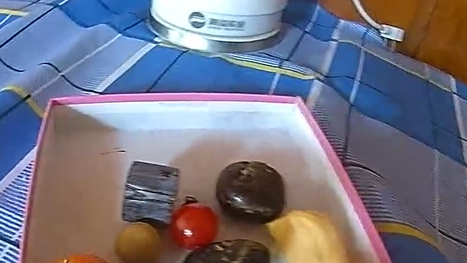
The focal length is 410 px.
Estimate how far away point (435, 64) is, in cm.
49.6
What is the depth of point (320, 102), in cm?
33.0
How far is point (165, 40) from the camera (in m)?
0.414
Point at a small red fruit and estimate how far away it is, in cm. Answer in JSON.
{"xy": [195, 225], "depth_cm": 21.6}
